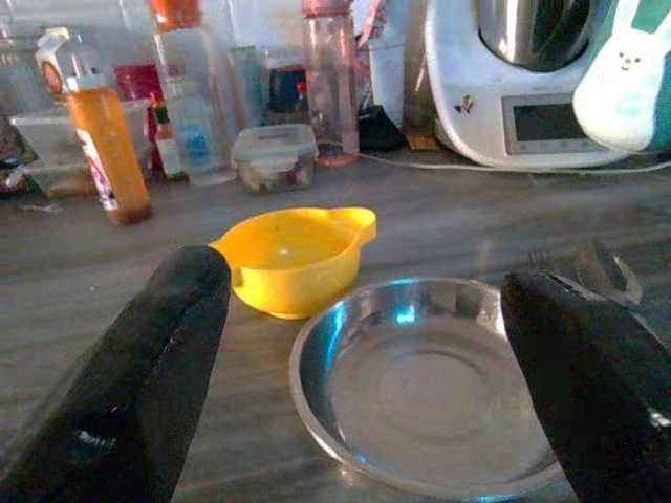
| camera-to-spot at (560, 36) distance | 49 cm |
| sensor-to-spot at (464, 477) distance | 20 cm |
| the spot at (454, 320) depth from viewpoint | 28 cm |
| which nearer the spot at (276, 37) vs the spot at (497, 200) | The spot at (497, 200) |
| the spot at (28, 304) depth estimate | 36 cm |
| Euclidean distance the spot at (560, 36) to the spot at (28, 304) | 62 cm |
| estimated depth of the spot at (38, 221) | 52 cm |
